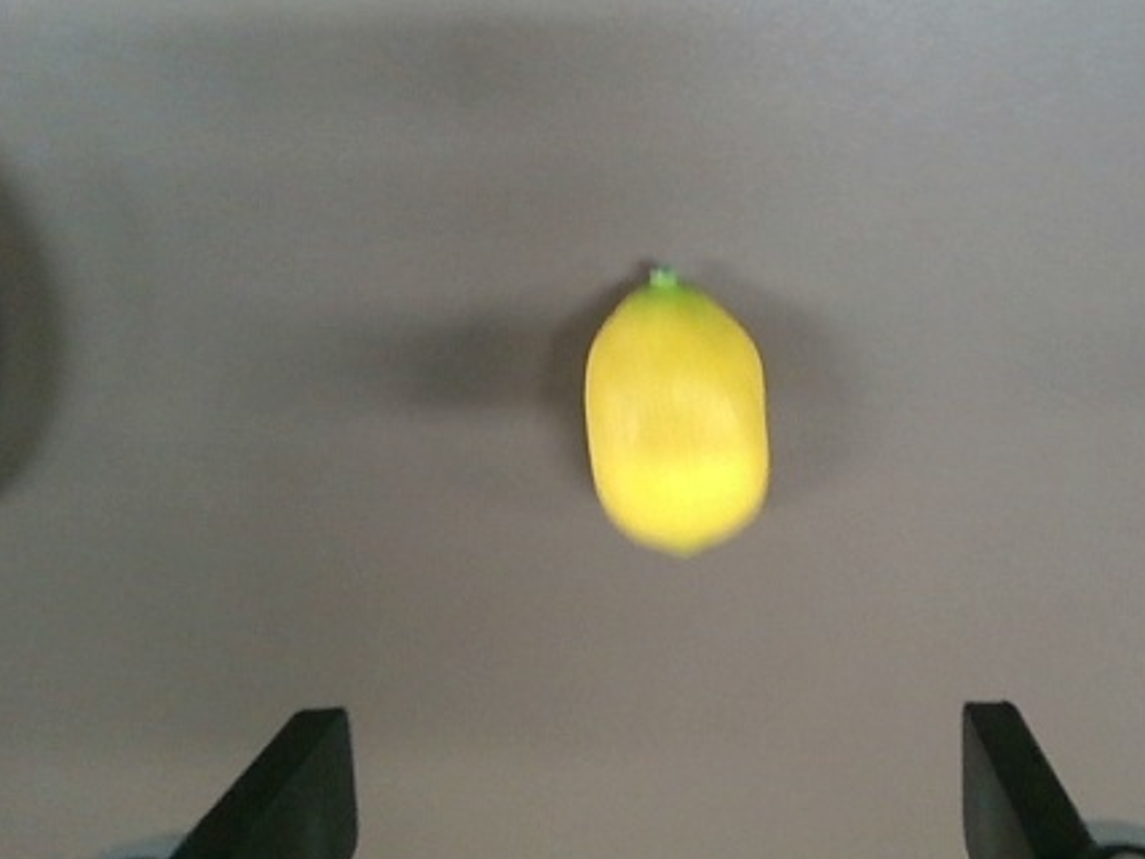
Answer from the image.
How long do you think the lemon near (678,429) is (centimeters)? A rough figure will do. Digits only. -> 9
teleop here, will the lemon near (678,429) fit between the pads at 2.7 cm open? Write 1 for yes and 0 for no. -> 0
